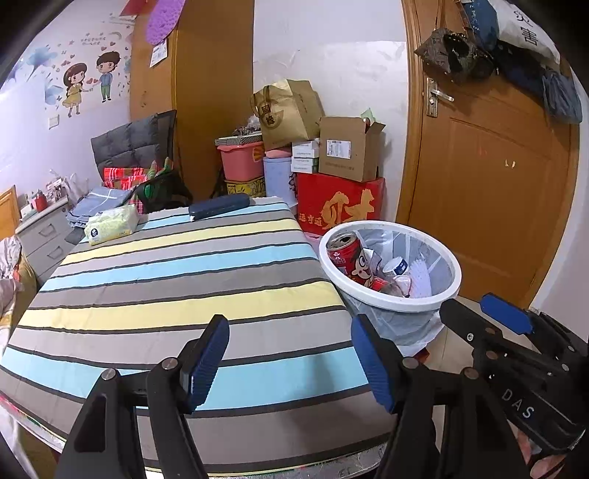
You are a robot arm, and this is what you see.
How far is the spot at [143, 381] from me, looking through this camera?
6.4 cm
Farther one, the striped table located at [176, 280] or the spot at [314, 125]?
the spot at [314, 125]
What's the extra depth of the spot at [225, 157] beyond the spot at [351, 240]?
77.2 cm
Which is the closer of the two, the spot at [168, 362] or the spot at [240, 343]?
the spot at [168, 362]
What depth would a depth sensor at the camera report for the spot at [211, 128]?
100.9 cm
What's the 3D distance the spot at [143, 381] to the striped table located at [176, 280]?
24.9 cm
